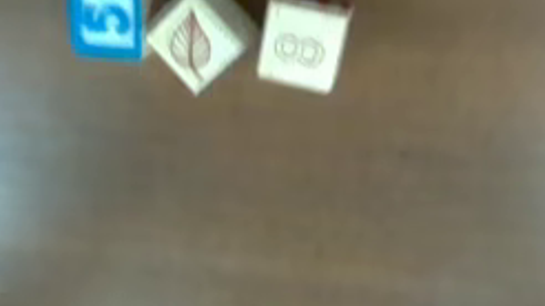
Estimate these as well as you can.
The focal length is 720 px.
How wide is the small wooden block at pixel (202,34), for grasping purposes, in mm? 38
